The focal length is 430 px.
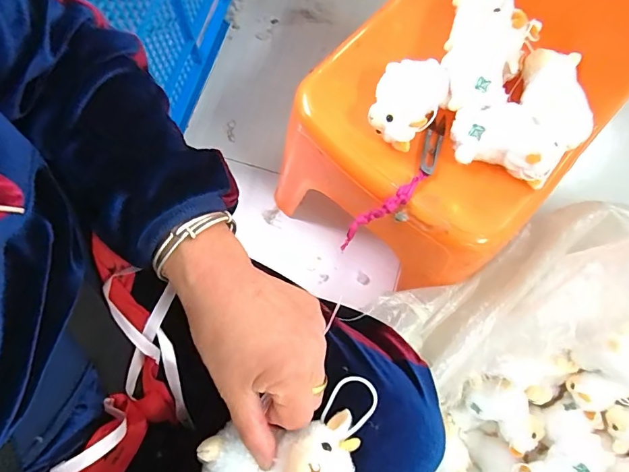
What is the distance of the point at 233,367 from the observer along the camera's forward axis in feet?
0.87

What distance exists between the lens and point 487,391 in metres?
0.66

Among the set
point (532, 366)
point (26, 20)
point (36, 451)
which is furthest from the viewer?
point (532, 366)

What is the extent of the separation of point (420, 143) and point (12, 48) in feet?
1.33

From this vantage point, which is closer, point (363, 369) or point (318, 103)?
point (363, 369)

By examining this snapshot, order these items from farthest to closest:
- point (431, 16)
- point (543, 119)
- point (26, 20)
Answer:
1. point (431, 16)
2. point (543, 119)
3. point (26, 20)

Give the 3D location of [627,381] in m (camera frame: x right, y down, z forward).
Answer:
(0.415, 0.194, 0.573)

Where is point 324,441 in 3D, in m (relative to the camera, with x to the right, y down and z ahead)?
(0.007, 0.136, 0.286)

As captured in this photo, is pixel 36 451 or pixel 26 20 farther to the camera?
pixel 36 451

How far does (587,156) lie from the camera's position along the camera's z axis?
1.16 m

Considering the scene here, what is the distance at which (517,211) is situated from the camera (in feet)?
1.68

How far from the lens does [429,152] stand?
21.25 inches

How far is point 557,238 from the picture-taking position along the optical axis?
23.03 inches

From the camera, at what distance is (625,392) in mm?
609

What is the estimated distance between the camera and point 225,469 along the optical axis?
282 millimetres

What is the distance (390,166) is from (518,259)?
0.793 ft

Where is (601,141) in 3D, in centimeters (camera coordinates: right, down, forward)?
(74.8, -24.7, 112.8)

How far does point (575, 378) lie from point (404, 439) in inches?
18.39

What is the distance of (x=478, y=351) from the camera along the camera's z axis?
0.55 m

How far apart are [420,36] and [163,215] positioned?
0.45 m

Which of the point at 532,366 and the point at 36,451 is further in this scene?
the point at 532,366

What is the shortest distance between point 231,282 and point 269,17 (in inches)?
33.49

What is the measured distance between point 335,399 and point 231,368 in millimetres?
92
